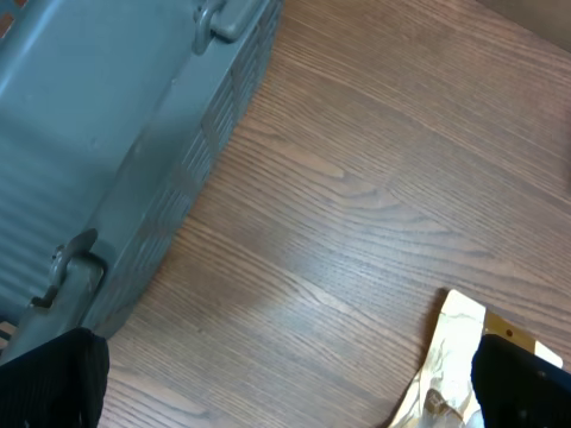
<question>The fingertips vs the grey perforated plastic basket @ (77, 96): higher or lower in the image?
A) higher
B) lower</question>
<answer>B</answer>
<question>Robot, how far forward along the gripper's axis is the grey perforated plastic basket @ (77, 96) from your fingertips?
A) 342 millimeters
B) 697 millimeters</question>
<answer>A</answer>
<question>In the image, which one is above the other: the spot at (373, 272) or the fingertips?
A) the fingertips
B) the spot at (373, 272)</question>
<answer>B</answer>
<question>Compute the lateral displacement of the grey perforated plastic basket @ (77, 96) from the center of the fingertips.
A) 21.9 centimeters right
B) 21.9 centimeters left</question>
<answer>B</answer>
